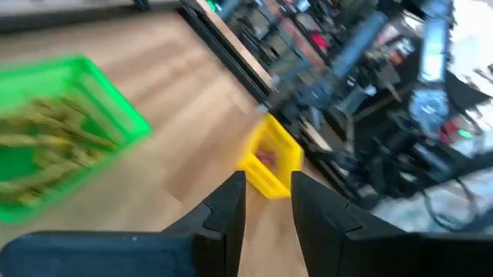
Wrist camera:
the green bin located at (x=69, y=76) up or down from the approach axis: Up
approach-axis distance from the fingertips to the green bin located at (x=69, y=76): 18cm
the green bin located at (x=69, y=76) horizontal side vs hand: Left
